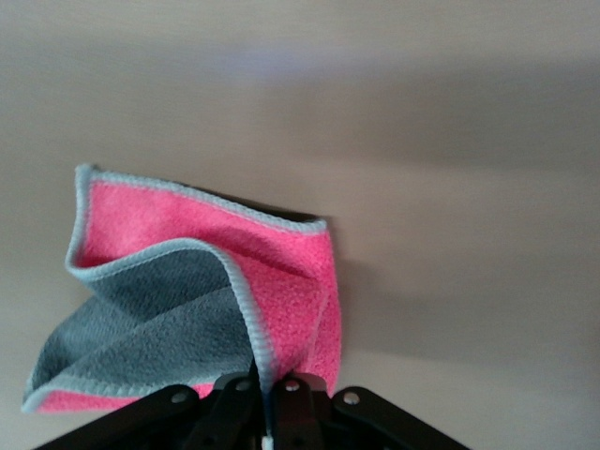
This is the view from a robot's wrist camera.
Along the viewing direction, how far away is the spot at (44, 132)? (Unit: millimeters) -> Roughly 162 mm
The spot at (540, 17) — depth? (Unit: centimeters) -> Roughly 10.9 cm
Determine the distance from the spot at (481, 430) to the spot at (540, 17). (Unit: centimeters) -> Roughly 20.0 cm
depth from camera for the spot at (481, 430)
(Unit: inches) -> Roughly 7.8 in
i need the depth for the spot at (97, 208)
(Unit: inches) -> Roughly 6.8 in
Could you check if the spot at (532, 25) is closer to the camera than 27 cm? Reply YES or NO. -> YES
